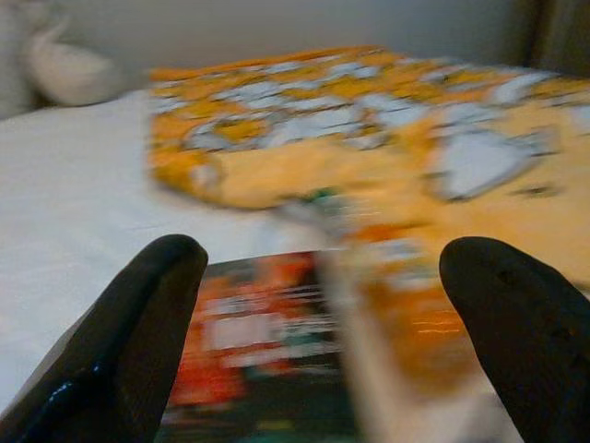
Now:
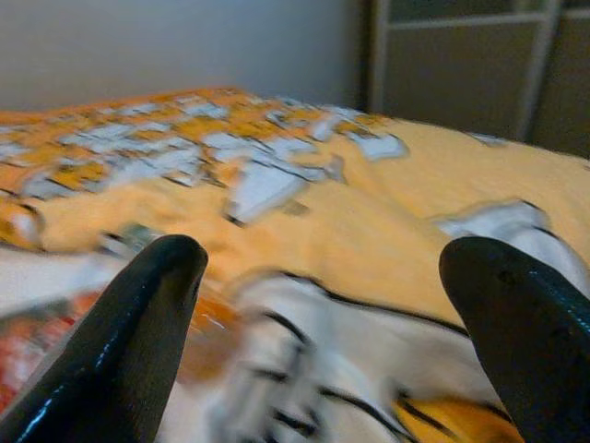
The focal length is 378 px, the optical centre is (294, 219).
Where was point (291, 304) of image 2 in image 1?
hidden
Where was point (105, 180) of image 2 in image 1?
[267, 137]
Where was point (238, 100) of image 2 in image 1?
[385, 59]
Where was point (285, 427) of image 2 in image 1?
out of view
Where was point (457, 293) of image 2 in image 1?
on the gripper
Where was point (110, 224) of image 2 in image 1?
[291, 185]
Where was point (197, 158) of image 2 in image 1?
[357, 119]
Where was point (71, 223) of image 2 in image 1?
[248, 179]
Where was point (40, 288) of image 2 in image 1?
[223, 243]
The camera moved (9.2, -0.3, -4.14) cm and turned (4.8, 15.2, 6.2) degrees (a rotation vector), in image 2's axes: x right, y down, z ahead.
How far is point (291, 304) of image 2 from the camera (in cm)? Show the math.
In image 1: hidden, so can't triangulate
Depth by eye ~ 26.6 cm
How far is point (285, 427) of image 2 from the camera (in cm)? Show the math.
In image 1: out of view, so can't triangulate
Depth by eye ~ 22.6 cm
